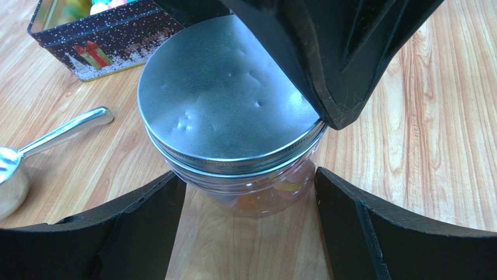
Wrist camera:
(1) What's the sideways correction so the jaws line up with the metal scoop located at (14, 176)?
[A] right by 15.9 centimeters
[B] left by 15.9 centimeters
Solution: B
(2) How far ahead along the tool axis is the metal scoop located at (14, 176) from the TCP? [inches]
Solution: 0.3 inches
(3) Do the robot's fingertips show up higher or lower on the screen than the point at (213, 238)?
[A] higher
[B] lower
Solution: A
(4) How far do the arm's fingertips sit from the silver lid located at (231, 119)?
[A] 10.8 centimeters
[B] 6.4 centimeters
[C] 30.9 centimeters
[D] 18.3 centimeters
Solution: B
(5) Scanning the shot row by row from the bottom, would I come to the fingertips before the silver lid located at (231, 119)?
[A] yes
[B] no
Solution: A
